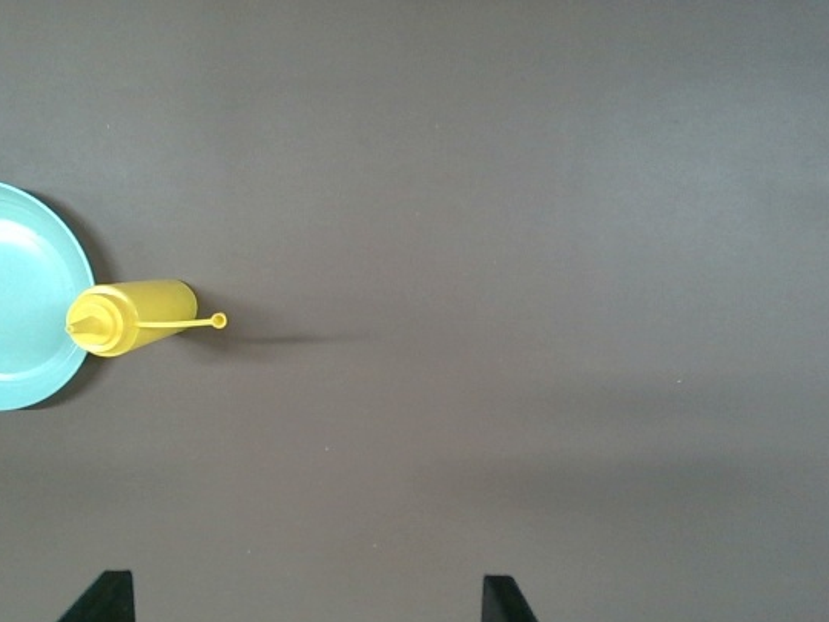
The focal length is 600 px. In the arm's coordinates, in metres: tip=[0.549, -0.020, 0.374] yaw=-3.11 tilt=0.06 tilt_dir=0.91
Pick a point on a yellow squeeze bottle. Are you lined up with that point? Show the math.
Yellow squeeze bottle: at (132, 318)
Spot straight below the gripper: (351, 370)
Gap right in the picture ~ -0.140 m
Gap up in the picture ~ 0.057 m
Picture right, in the arm's axes = (cos(yaw), sin(yaw)) = (cos(-3.11), sin(-3.11)) = (-1.000, -0.032)
Picture up, in the arm's axes = (-sin(yaw), cos(yaw)) = (0.032, -1.000)
Move = gap right * picture right + gap up * picture up = -0.140 * (-1.000, -0.032) + 0.057 * (0.032, -1.000) = (0.142, -0.053) m
Target = tip + move = (0.549, -0.020) + (0.142, -0.053) = (0.691, -0.073) m
Distance to move = sqrt(0.142**2 + (-0.053)**2) = 0.152 m
Lined up (within 0.02 m)? 0.152 >= 0.02, so no
